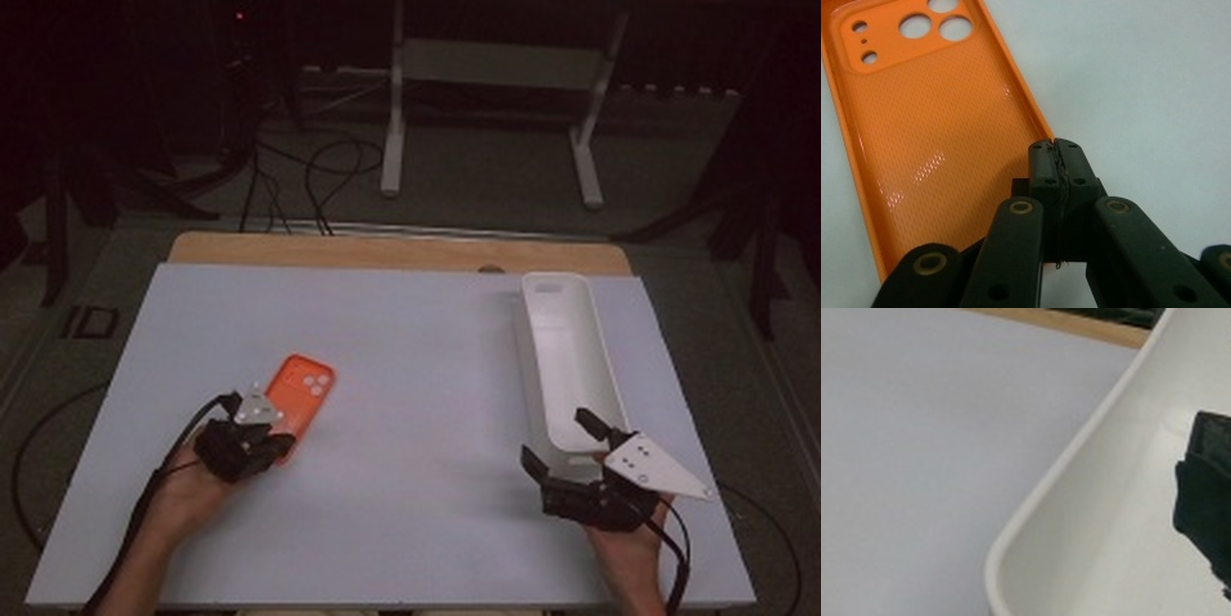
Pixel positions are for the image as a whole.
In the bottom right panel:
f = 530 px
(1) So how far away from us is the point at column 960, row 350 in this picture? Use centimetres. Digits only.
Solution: 41
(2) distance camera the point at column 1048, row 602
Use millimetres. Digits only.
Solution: 190
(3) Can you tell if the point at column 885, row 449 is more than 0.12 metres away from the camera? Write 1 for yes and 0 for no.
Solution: 1
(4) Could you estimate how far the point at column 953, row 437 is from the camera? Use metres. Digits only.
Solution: 0.31
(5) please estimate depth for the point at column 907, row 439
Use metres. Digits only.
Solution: 0.30
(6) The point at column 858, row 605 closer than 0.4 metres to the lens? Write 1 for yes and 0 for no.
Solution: 1
